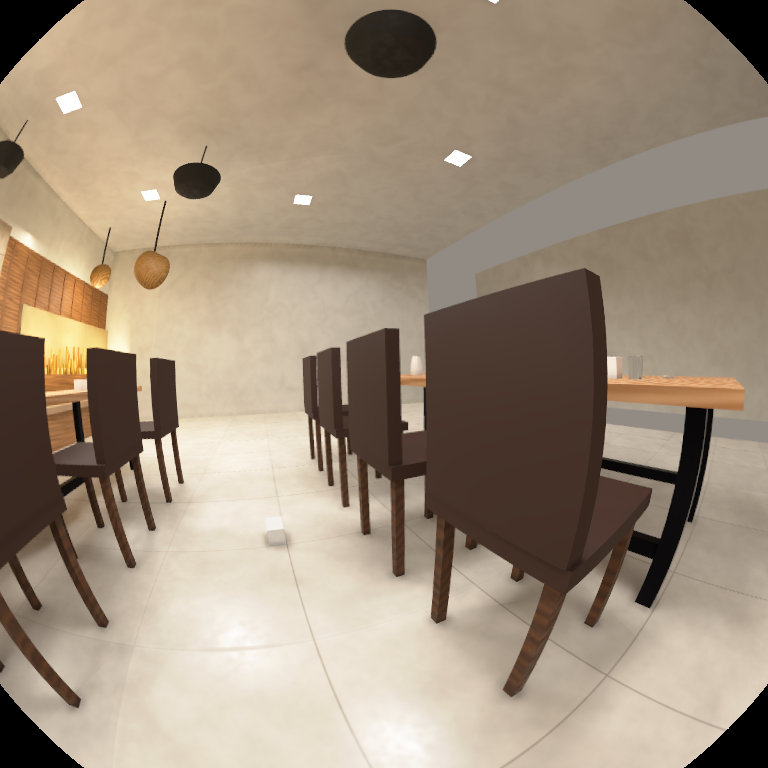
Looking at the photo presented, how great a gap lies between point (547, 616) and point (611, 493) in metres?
0.351

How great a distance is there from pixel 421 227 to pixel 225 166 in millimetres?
3748

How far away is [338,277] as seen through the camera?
19.959 feet

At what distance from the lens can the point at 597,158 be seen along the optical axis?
2.333 metres

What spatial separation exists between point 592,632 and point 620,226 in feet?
20.914

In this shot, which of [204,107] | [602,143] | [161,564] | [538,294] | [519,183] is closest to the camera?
[538,294]

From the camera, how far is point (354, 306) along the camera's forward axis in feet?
20.533

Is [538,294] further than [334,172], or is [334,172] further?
[334,172]

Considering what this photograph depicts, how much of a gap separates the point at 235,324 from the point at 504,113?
5.629 metres

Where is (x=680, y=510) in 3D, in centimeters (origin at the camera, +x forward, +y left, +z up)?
(47.8, -85.8, -36.6)

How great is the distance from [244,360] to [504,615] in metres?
5.772

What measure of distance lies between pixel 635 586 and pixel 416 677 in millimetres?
838

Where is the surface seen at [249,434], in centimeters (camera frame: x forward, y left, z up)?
(360.5, 179.5, -67.4)

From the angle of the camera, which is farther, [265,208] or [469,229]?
[469,229]

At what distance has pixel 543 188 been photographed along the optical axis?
338.6 centimetres

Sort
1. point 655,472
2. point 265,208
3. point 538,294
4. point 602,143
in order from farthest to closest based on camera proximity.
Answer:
point 265,208
point 602,143
point 655,472
point 538,294

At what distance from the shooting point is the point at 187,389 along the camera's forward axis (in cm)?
489.6

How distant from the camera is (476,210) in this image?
438.7 centimetres

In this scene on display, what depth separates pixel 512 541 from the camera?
0.435 meters

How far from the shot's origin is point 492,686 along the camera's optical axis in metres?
0.419

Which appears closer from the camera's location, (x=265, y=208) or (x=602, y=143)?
(x=602, y=143)

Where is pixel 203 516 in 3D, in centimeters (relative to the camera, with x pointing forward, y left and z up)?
(134.0, 103.1, -75.7)

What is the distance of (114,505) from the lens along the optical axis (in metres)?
0.749
